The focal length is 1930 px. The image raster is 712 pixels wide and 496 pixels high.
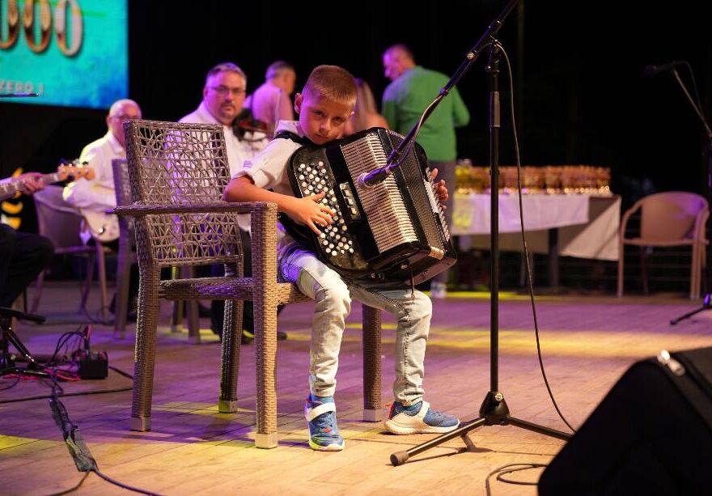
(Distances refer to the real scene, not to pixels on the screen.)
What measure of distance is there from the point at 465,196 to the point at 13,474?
35.7ft

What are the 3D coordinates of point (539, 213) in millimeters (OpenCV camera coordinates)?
(1474, -280, 15539)

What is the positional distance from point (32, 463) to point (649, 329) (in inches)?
263

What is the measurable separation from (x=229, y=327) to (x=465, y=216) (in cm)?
918

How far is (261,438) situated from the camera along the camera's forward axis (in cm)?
549

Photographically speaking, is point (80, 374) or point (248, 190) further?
point (80, 374)

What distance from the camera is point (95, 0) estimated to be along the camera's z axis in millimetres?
17070

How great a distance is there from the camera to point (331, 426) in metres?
5.48

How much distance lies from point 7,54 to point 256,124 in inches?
210

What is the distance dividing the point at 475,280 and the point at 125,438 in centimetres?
1220

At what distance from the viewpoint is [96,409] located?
264 inches

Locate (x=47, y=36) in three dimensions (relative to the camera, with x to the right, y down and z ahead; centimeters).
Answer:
(-262, -179, 1638)

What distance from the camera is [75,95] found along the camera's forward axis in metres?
17.1

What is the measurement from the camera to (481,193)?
1579cm

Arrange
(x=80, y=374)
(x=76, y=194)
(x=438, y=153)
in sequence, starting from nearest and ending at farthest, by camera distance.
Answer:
1. (x=80, y=374)
2. (x=76, y=194)
3. (x=438, y=153)

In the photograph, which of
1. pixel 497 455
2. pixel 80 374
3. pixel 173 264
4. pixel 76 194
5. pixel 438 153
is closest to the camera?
pixel 497 455

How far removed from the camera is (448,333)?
10.9 metres

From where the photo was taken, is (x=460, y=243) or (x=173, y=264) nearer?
(x=173, y=264)

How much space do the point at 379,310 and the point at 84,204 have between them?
5.47 m

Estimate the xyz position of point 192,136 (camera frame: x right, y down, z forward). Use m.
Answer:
(-0.59, -0.40, 6.90)

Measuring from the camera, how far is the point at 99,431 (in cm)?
594

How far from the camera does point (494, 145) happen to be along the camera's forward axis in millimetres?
5361

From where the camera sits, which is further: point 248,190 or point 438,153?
point 438,153
